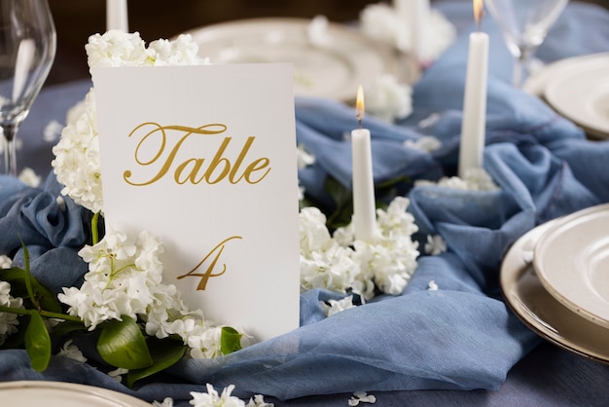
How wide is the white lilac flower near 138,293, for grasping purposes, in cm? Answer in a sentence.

The estimated width of the white lilac flower near 138,293 is 6.7 centimeters.

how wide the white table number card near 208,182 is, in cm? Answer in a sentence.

For the white table number card near 208,182, the width is 13.0 centimeters.

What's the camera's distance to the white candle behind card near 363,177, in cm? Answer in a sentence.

Seen from the camera, the white candle behind card near 363,177 lies at a depth of 90.7 centimeters.

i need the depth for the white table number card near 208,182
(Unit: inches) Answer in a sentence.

The camera is separated from the white table number card near 208,182 by 32.4 inches.

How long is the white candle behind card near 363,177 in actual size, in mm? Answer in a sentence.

End to end, the white candle behind card near 363,177 spans about 107 millimeters.

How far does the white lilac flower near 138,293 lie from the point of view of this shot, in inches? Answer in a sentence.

In camera coordinates, the white lilac flower near 138,293 has a depth of 31.4 inches.

